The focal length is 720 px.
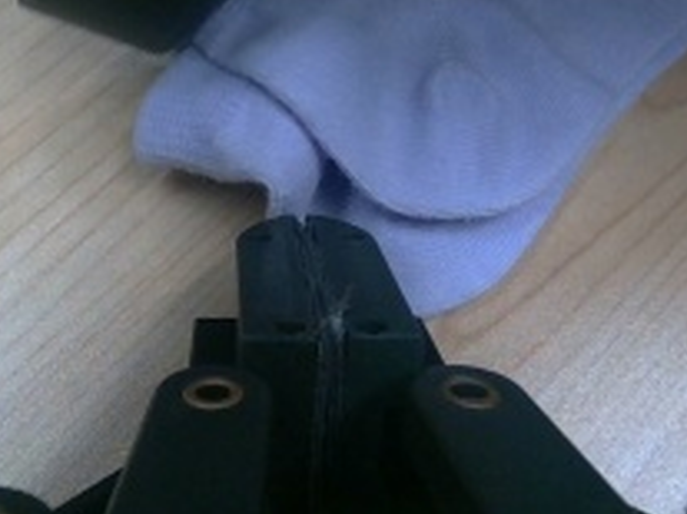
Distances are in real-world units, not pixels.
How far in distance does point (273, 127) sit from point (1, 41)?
6.4 centimetres

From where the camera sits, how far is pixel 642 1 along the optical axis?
13.5cm

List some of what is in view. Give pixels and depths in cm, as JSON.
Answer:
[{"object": "pale lilac sock", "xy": [459, 38], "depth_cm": 12.0}]

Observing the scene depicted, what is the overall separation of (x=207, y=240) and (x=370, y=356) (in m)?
0.048

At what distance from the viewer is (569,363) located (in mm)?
115

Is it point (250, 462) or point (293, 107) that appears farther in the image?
point (293, 107)

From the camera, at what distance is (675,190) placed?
0.425ft

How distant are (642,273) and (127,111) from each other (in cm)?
9.0

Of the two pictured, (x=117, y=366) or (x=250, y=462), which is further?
(x=117, y=366)

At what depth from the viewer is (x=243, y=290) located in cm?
8.2

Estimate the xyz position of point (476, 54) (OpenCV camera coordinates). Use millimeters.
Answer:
(21, -32, 119)

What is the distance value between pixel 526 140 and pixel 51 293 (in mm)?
77

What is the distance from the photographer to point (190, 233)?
0.379 feet

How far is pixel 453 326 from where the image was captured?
0.108 m

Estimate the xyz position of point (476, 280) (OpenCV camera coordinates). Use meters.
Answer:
(0.018, 0.003, 0.107)

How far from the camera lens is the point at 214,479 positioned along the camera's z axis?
0.192ft

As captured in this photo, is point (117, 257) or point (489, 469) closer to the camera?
point (489, 469)

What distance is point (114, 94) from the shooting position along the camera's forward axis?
0.124 m
